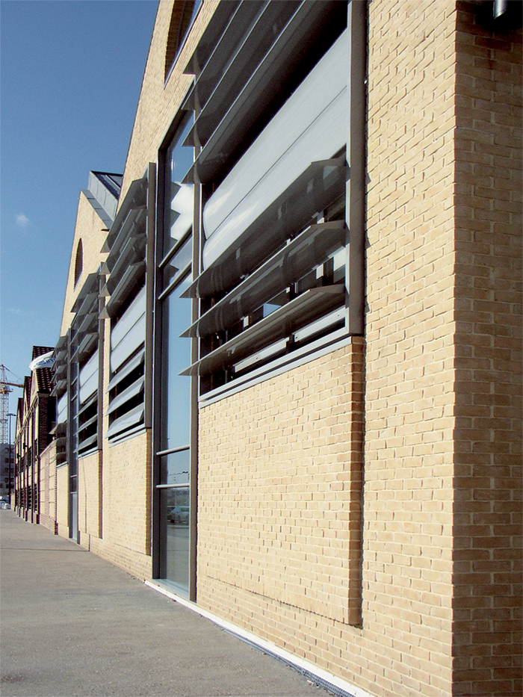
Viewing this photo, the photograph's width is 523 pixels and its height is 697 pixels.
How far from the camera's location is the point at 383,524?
5.46 metres

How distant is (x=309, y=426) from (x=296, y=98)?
325 centimetres

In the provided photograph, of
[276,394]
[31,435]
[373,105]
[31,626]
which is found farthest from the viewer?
[31,435]

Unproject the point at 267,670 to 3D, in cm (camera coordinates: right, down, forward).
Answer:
(5, 271, 666)

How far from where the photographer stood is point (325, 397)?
20.9 ft

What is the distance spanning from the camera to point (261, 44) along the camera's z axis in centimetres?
850

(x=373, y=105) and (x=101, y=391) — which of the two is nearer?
(x=373, y=105)

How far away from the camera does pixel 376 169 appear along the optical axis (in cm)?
588

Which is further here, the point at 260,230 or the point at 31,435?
the point at 31,435

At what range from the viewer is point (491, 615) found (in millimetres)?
4562

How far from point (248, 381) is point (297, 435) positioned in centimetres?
168

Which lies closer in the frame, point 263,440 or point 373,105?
point 373,105

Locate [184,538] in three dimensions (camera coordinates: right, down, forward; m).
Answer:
(-1.10, 2.73, 11.38)

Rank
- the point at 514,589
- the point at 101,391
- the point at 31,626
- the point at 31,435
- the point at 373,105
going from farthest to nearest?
the point at 31,435 → the point at 101,391 → the point at 31,626 → the point at 373,105 → the point at 514,589

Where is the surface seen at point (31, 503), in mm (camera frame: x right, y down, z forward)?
(-15100, 10165, 52031)

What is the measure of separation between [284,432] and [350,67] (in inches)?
127

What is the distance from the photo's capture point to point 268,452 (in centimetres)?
771

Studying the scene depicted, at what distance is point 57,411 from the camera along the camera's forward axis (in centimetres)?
3428

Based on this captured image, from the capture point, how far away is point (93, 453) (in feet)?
69.4

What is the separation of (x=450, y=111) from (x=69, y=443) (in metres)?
25.4

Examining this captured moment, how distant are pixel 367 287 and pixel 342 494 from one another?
1.57 metres

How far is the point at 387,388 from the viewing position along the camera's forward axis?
5.53 meters

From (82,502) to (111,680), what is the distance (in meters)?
17.7
